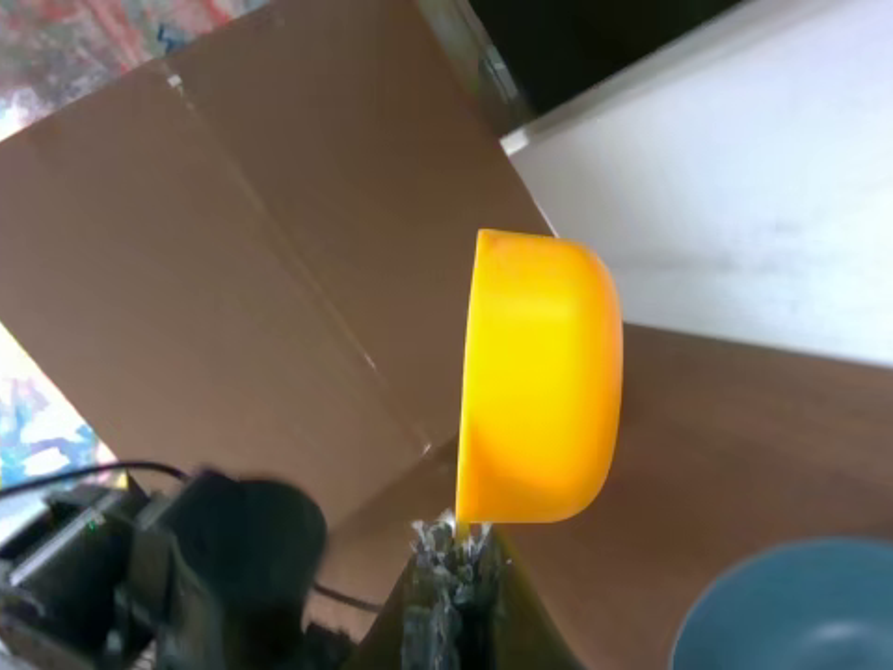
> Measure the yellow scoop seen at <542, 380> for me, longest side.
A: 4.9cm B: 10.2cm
A
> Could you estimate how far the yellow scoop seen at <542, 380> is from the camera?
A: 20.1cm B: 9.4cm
B
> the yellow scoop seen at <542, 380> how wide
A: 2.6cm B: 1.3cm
A
